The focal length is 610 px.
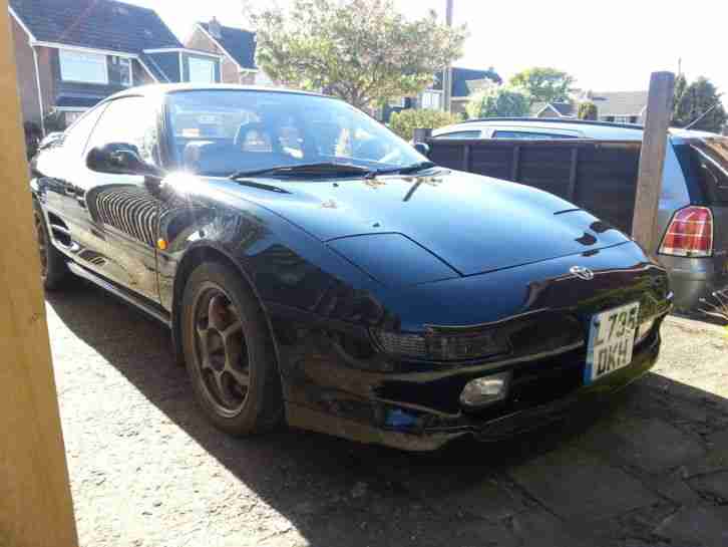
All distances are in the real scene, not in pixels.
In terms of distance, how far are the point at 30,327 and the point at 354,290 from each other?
101cm

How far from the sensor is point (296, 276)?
6.94ft

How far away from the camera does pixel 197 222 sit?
2.54 meters

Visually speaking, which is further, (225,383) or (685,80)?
(685,80)

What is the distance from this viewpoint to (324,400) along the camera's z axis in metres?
2.07

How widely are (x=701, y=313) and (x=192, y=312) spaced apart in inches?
134

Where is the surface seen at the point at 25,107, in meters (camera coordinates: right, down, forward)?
(-15.31, -7.48, 27.61)

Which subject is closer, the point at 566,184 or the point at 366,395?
the point at 366,395

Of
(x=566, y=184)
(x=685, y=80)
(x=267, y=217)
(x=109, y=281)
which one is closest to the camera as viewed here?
(x=267, y=217)

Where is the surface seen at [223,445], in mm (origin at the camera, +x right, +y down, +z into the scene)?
(-578, 704, 2506)

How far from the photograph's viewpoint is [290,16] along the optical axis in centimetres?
1998

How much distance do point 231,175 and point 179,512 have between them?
146cm

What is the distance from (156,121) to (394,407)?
202 centimetres

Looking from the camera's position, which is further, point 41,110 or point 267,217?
point 41,110

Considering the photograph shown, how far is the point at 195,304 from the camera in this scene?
8.66 ft

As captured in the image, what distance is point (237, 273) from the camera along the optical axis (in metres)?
2.36

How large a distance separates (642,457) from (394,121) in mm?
17736

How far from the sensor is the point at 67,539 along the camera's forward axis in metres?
1.29

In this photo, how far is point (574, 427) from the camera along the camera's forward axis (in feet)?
8.61

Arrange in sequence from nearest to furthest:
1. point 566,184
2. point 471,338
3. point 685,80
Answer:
point 471,338 → point 566,184 → point 685,80

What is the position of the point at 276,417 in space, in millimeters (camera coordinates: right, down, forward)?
(-341, 557, 2371)

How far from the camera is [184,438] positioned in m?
2.57

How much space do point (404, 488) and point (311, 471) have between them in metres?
0.37
